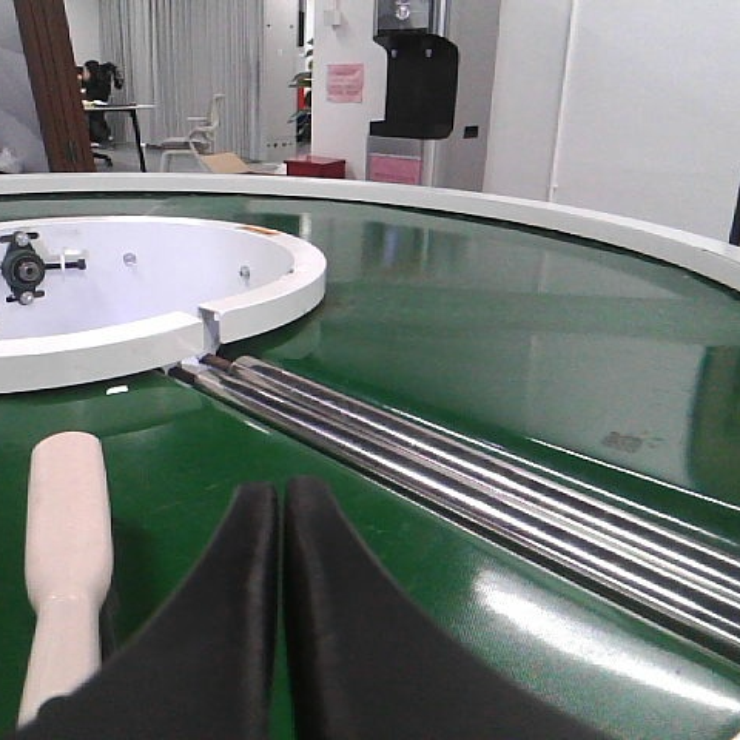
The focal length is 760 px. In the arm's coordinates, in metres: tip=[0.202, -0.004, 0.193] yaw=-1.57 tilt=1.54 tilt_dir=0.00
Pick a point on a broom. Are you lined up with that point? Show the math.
Broom: pixel (67, 540)
Spot straight below the gripper: below the image
Gap right in the image ≈ -0.088 m
Gap up in the image ≈ 0.179 m
Image right, in the arm's axes = (cos(yaw), sin(yaw)) = (cos(-1.57), sin(-1.57)) = (0.001, -1.000)
Image up, in the arm's axes = (-sin(yaw), cos(yaw)) = (1.000, 0.001)
Move = gap right * image right + gap up * image up = -0.088 * (0.001, -1.000) + 0.179 * (1.000, 0.001) = (0.179, 0.088) m
Target = tip + move = (0.202, -0.004) + (0.179, 0.088) = (0.381, 0.084) m
Length of the move = sqrt(0.179^2 + 0.088^2) = 0.199 m
Lined up (within 0.02 m)? 0.199 >= 0.02, so no
